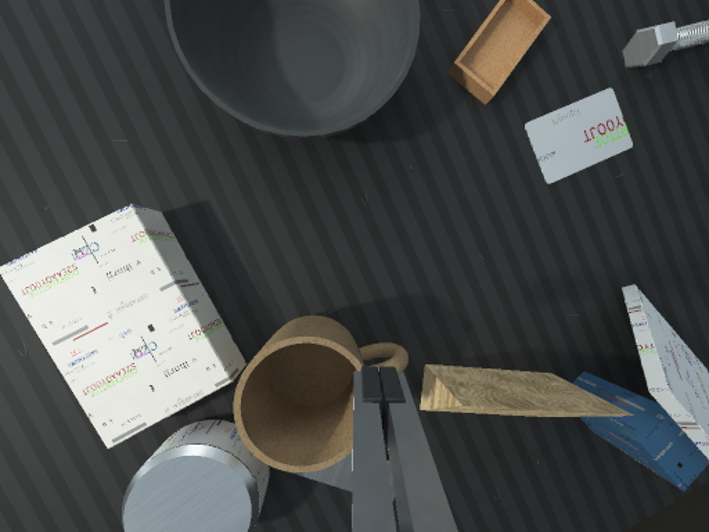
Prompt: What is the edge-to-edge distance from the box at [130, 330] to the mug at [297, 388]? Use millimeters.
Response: 12 mm

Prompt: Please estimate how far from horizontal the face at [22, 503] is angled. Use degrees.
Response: 0 deg

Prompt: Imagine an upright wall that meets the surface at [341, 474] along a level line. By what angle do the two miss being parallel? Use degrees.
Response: 90 deg

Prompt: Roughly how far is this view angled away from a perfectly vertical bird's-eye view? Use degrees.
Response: 5 deg

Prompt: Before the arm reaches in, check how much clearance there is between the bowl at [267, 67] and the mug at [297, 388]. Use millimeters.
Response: 116 mm

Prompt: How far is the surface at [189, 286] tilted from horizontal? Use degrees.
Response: 90 deg

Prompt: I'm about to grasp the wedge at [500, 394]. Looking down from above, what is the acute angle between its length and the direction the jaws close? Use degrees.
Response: 5 deg

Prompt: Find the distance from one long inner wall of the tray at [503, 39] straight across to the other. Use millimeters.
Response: 33 mm

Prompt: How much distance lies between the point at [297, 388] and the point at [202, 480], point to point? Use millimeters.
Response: 75 mm

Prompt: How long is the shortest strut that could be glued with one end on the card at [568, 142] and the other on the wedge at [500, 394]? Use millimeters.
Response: 159 mm

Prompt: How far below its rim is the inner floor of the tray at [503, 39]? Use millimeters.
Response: 8 mm

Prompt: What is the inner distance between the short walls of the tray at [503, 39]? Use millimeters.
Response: 72 mm

